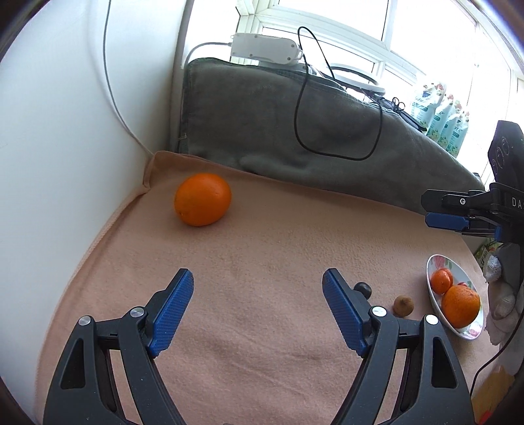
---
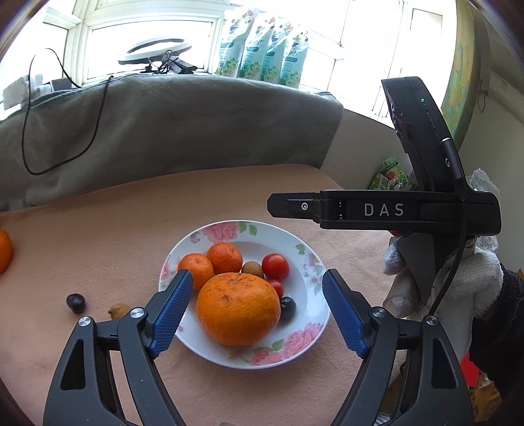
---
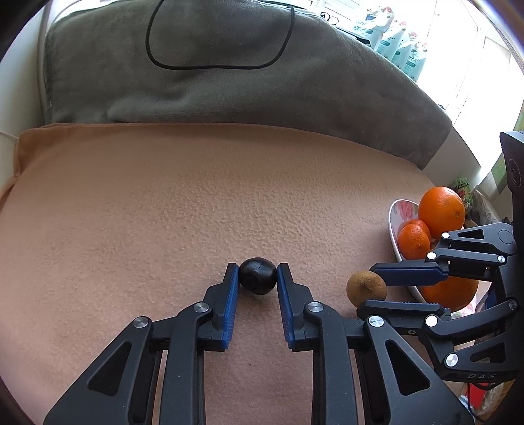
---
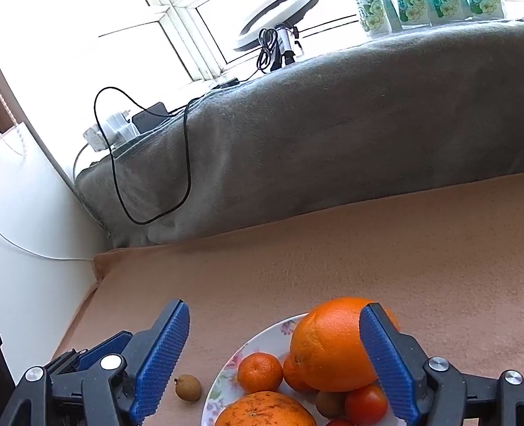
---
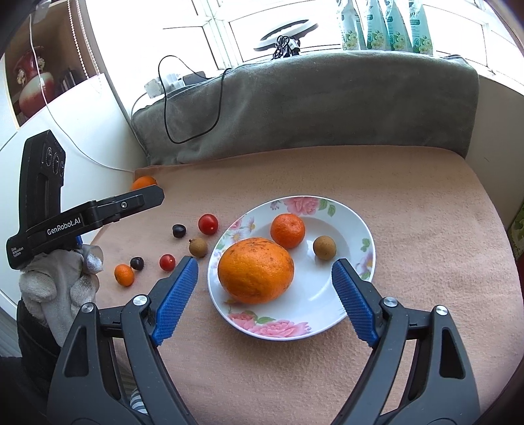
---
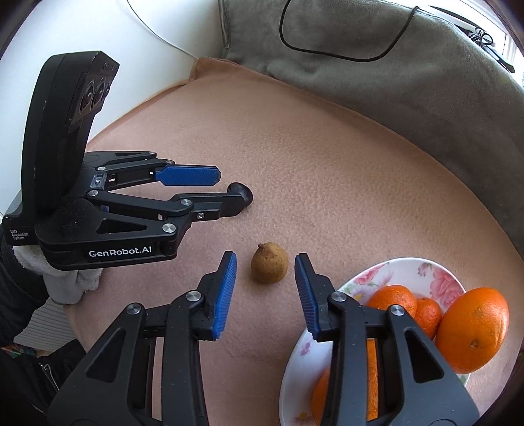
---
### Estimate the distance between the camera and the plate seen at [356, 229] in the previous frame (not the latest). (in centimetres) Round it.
20cm

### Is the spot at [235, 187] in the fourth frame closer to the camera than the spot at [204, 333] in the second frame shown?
No

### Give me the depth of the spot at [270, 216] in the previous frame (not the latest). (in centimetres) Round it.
27cm

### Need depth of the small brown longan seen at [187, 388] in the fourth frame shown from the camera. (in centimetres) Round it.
24cm

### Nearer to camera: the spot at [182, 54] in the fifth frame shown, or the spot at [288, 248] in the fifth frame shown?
The spot at [288, 248] in the fifth frame shown

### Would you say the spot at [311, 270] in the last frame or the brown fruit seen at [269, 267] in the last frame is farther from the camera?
The brown fruit seen at [269, 267] in the last frame

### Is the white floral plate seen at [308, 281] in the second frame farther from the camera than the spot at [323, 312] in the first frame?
Yes

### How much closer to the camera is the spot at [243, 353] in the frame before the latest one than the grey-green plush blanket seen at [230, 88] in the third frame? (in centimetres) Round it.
4cm

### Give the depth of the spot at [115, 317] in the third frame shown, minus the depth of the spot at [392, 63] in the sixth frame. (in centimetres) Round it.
-6cm

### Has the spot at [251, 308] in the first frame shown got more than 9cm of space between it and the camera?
Yes

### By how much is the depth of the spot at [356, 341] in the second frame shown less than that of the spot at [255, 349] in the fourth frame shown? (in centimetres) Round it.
17cm

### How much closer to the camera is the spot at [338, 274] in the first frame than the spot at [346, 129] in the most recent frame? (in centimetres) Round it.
13cm

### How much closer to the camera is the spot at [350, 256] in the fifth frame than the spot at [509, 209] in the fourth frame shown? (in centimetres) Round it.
3cm

